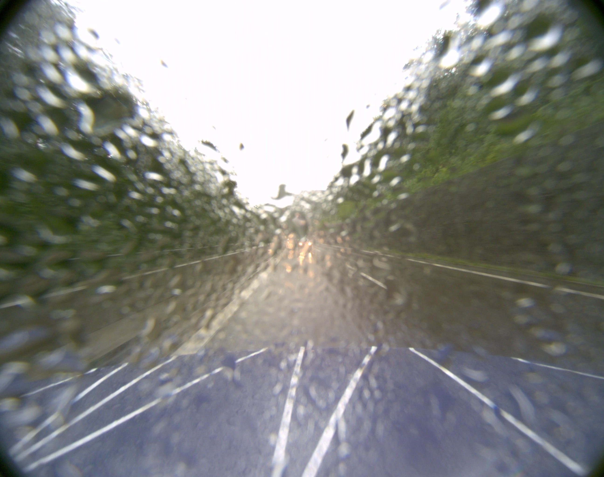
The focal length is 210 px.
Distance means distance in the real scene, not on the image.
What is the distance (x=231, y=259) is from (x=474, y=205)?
12.3 metres

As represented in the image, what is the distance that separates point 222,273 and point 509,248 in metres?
11.4

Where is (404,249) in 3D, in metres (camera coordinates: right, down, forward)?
(7.79, 0.64, 16.32)

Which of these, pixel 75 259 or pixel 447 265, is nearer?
pixel 75 259

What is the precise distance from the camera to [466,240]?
10.5 m

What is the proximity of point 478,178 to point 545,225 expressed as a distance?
486 centimetres

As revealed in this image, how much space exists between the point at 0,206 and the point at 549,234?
1640cm

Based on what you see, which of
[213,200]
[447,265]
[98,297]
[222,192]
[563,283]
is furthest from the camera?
[222,192]

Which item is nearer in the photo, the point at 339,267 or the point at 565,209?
the point at 565,209

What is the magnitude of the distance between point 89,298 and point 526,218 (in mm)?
12657

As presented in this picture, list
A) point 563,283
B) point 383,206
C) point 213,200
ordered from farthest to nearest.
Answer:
point 213,200 → point 383,206 → point 563,283

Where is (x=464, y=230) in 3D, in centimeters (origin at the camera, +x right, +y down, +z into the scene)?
(826, -52, 1084)

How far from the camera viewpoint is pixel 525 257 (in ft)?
24.9

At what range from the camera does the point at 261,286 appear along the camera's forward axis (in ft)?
24.8

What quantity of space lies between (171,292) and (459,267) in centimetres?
1122

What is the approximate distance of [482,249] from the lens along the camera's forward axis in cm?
954

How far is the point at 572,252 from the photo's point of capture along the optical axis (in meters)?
6.39

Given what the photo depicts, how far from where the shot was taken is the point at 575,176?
686cm

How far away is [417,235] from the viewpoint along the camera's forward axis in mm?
15165

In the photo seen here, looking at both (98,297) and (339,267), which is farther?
(339,267)

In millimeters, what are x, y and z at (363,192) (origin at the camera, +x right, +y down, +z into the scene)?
(22068, -17768, 77302)

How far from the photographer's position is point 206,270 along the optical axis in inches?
276

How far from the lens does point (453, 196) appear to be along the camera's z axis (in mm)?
12656
